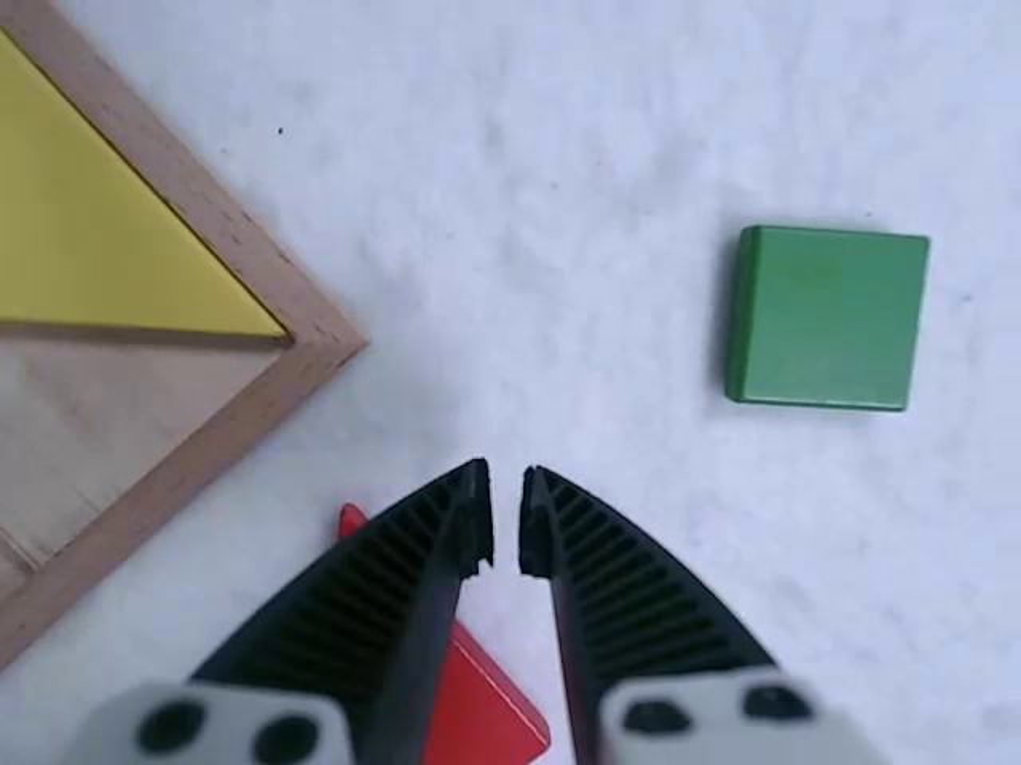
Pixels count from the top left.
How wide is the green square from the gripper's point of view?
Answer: 1.4 inches
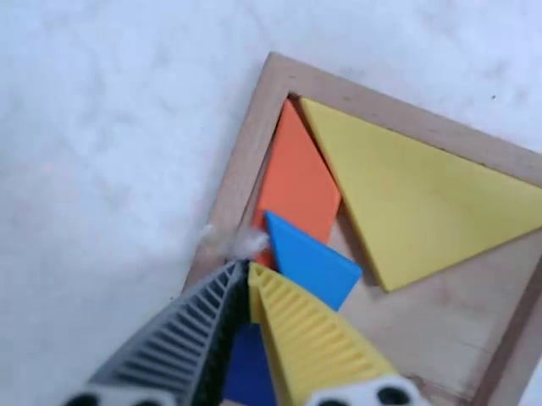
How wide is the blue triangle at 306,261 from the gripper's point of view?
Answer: 0.6 inches
